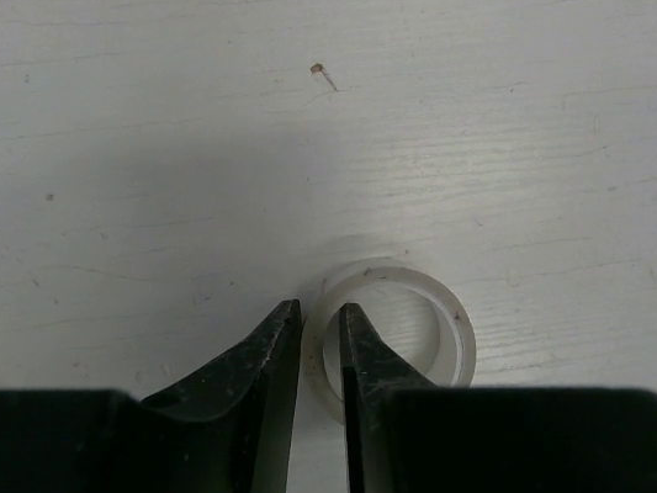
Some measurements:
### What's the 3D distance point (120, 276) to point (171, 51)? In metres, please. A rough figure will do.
0.07

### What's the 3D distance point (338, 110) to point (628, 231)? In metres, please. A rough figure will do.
0.10

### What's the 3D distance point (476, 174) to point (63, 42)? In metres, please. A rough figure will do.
0.13

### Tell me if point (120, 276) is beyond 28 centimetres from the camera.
No

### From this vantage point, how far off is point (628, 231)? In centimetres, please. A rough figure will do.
15

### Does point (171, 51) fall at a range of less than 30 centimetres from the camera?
Yes

